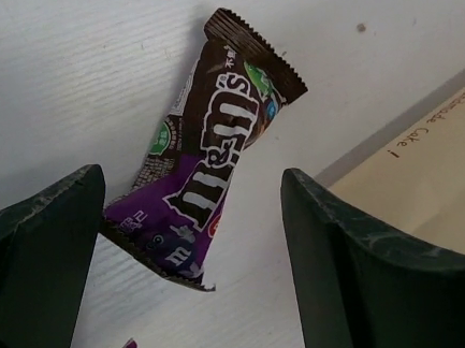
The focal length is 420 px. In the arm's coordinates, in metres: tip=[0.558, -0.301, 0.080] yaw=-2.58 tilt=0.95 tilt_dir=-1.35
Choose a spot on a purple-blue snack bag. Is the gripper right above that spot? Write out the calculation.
Purple-blue snack bag: at (241, 83)
Where the gripper would land: (164, 169)
Error right in the image ≈ 0.034 m
Error up in the image ≈ 0.037 m
Image right, in the arm's axes = (cos(yaw), sin(yaw)) = (cos(-2.58), sin(-2.58)) = (-0.846, -0.533)
Image up, in the arm's axes = (-sin(yaw), cos(yaw)) = (0.533, -0.846)
Move = error right · image right + error up · image up = 0.034 · (-0.846, -0.533) + 0.037 · (0.533, -0.846) = (-0.009, -0.049) m
New position = tip + move = (0.558, -0.301) + (-0.009, -0.049) = (0.549, -0.350) m
Length of the move = √((-0.009)² + (-0.049)²) = 0.050 m
Lined up (within 0.02 m)? 0.050 ≥ 0.02, so no
